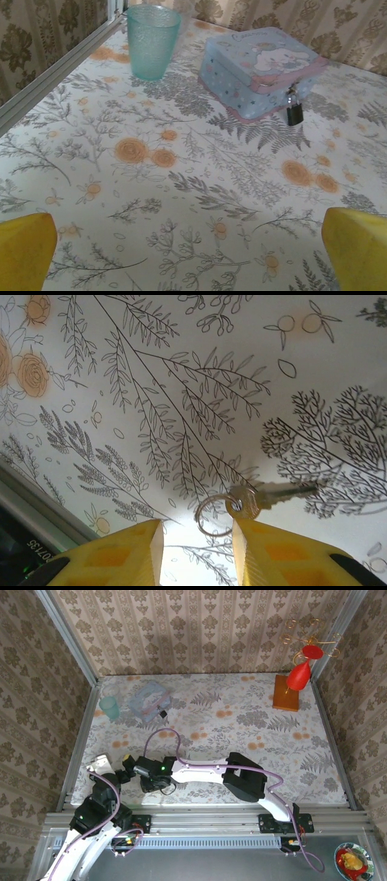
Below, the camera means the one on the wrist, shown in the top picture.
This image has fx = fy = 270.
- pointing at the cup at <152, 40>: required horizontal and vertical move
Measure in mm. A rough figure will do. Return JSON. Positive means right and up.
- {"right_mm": -46, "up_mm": 18}
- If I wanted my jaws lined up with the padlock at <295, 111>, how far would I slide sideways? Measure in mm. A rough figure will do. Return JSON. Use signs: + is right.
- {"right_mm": 170}
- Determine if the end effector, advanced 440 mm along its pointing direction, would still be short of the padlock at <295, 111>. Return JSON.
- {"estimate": false}
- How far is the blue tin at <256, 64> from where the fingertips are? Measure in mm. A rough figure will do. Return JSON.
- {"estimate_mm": 331}
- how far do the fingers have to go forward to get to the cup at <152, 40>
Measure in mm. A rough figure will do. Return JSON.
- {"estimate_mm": 313}
